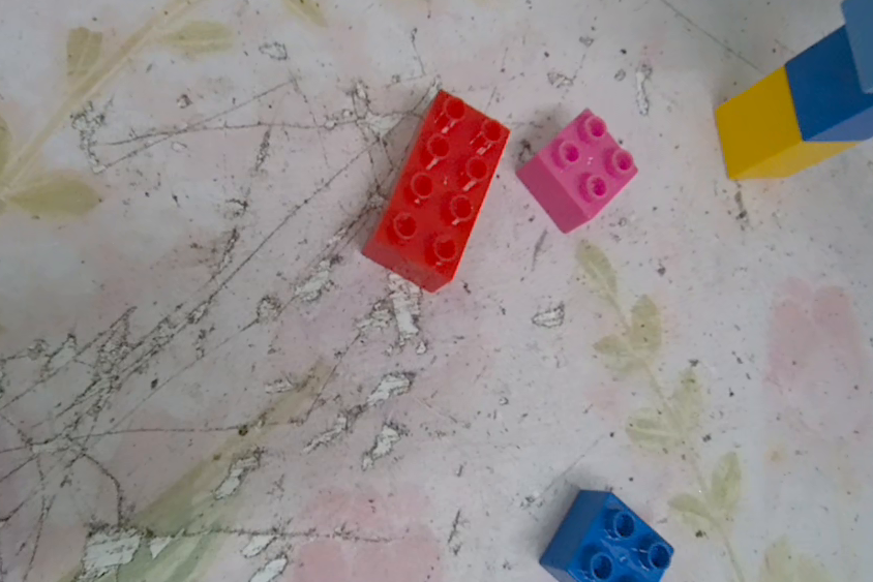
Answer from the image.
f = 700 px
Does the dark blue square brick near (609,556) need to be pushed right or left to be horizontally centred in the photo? Left.
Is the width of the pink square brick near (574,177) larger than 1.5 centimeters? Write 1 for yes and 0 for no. 1
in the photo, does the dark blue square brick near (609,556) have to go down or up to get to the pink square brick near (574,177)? Up.
